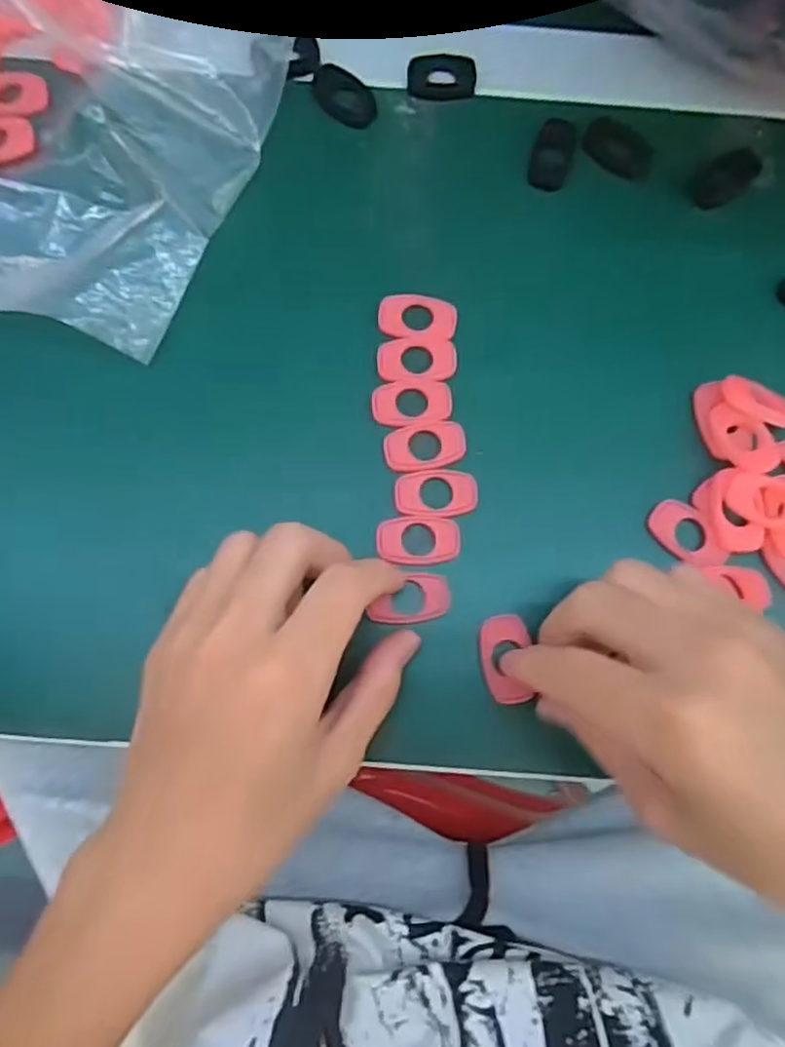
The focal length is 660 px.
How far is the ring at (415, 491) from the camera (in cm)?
25.7
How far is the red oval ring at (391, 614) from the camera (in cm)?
25.1
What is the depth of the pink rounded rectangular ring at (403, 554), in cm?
25.3
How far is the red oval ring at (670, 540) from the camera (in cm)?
25.7
